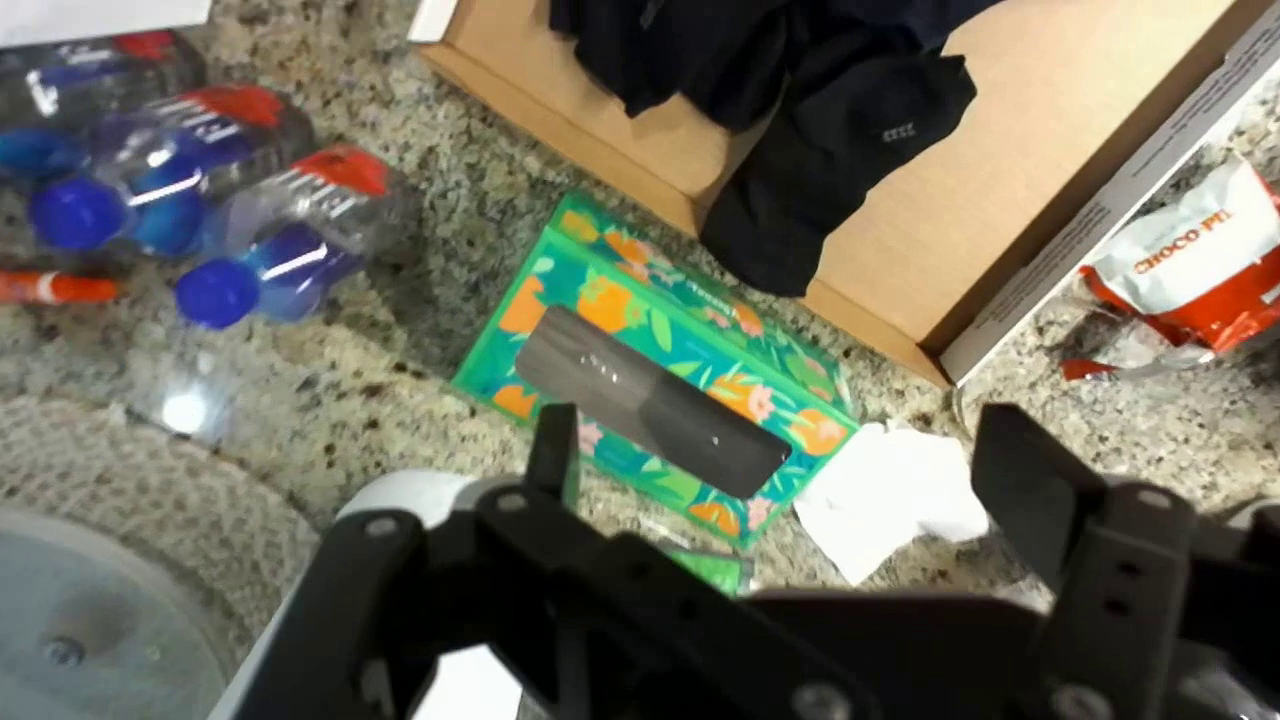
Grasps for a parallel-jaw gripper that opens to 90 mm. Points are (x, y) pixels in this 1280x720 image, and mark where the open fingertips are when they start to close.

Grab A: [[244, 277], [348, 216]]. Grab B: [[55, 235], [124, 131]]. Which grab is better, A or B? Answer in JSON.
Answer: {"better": "B", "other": "finger_hits_object"}

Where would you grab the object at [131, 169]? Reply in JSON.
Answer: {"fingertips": [[33, 170], [173, 268]]}

